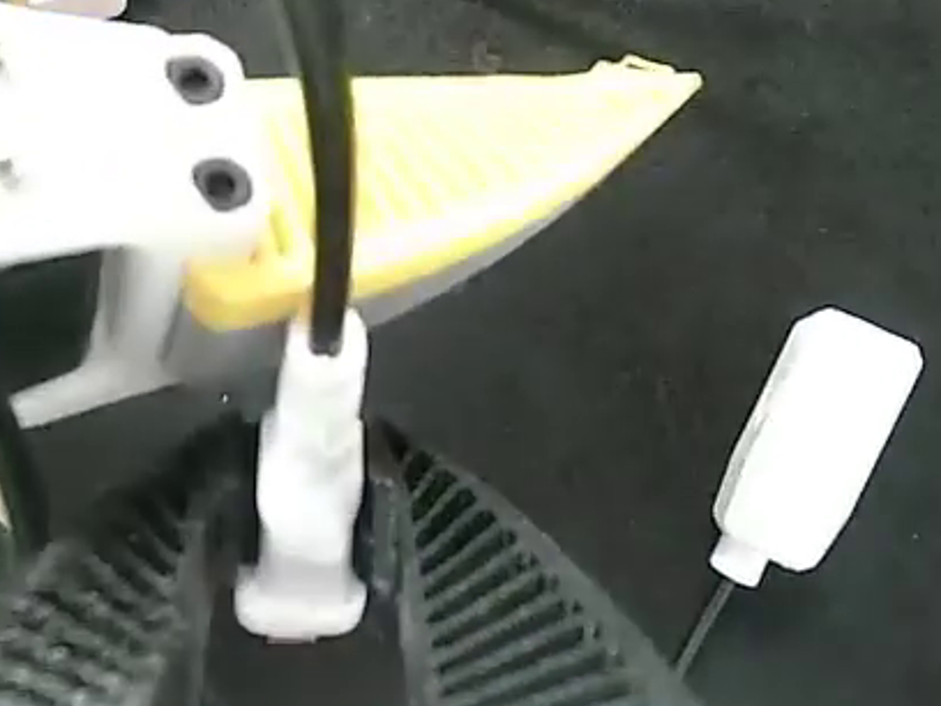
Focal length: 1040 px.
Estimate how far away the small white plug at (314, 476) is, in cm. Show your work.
Actual size: about 1.2 cm
Opposite edges: (258, 476), (364, 477)
Apparent size = sqrt((364 - 258)^2 + (477 - 476)^2) = 106 px
Depth = focal length * actual size / apparent size = 1040 * 1.2 / 106 = 11.8 cm
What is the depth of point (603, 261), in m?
0.24
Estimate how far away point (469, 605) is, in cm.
9.8
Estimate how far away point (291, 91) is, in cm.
10.7
